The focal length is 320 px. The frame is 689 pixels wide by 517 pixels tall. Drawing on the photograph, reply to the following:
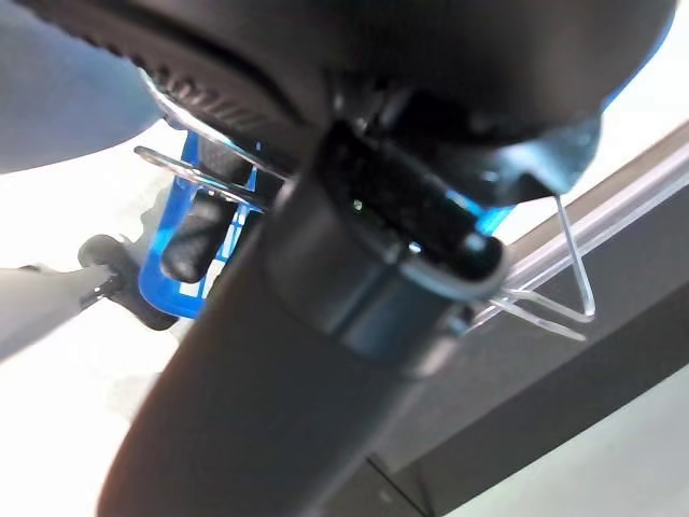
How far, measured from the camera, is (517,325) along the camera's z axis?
0.41 metres

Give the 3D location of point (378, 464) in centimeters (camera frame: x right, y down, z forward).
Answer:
(4.5, 27.0, 46.2)

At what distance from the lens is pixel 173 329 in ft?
1.66

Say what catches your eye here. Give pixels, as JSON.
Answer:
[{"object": "wire handles", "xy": [582, 283]}]

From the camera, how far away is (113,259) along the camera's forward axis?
0.46 metres

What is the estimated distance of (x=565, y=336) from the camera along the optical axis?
42.3 cm

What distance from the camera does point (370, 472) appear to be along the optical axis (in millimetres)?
465

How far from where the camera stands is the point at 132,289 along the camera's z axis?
46.6 centimetres

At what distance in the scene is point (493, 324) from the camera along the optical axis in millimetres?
410

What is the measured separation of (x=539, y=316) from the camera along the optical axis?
0.41 meters
